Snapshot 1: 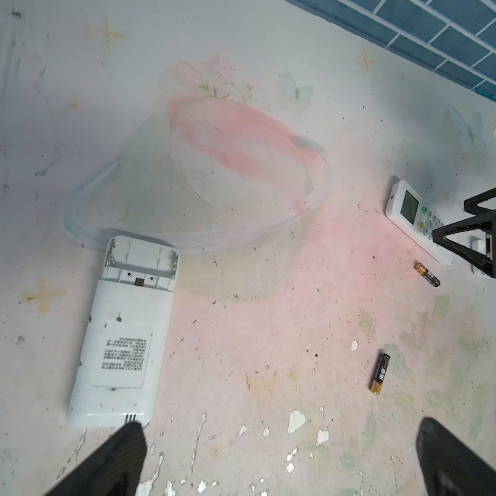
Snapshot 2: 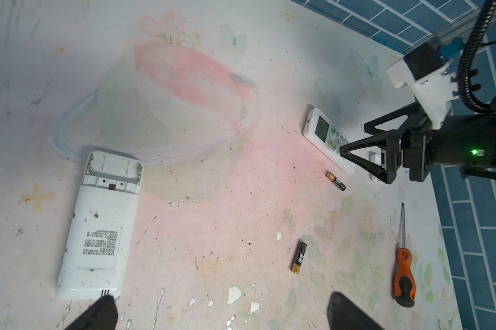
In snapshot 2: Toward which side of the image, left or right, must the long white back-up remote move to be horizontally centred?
Right.

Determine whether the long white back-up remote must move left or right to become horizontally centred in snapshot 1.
Right.

